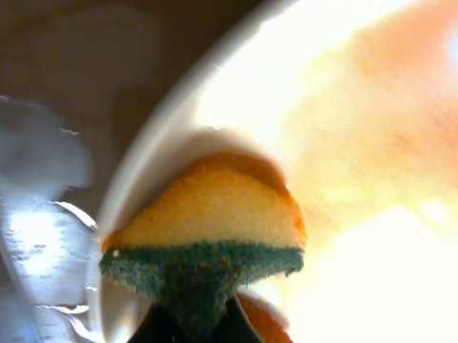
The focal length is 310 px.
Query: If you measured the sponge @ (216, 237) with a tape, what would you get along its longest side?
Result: About 44 mm.
